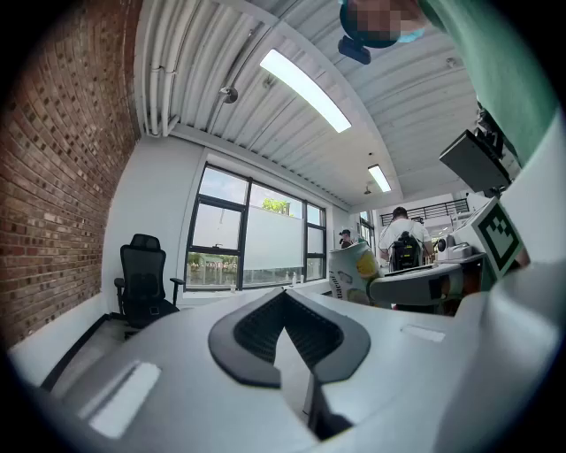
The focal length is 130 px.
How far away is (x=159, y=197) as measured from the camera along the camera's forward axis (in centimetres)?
137.4

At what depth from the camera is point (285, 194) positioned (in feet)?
10.29

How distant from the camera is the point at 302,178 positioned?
3014mm

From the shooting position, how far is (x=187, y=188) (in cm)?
163.0

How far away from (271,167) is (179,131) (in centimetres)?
172.3

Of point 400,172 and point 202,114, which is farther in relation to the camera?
point 400,172

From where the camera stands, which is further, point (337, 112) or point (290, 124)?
point (290, 124)

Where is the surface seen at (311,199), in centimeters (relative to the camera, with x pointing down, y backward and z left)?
(-70.6, -353.4, -84.0)

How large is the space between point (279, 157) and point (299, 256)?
223.8 cm

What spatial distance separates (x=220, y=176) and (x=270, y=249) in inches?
67.51

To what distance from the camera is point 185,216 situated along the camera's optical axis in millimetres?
1573

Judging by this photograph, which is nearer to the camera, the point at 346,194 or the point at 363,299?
the point at 363,299

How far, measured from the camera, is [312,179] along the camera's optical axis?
10.089ft

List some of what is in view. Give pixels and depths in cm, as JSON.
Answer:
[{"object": "can", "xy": [354, 272], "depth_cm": 14.5}]

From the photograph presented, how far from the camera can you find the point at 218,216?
2.15m

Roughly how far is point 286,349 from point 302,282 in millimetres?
1799

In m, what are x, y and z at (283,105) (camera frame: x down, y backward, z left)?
(-1.545, -1.379, -0.035)

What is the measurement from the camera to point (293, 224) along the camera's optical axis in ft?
10.46
